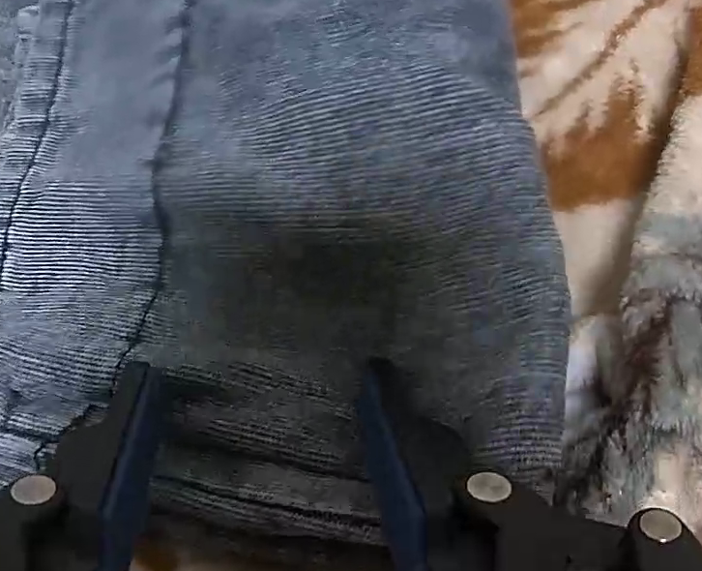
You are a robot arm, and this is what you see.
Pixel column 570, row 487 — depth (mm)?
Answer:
117 millimeters
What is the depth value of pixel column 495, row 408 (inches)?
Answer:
4.1 inches
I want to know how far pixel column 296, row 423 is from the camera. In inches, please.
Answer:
4.5 inches
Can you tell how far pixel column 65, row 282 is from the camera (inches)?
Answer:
5.3 inches
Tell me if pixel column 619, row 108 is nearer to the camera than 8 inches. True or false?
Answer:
true
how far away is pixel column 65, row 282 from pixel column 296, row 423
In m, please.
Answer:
0.070 meters
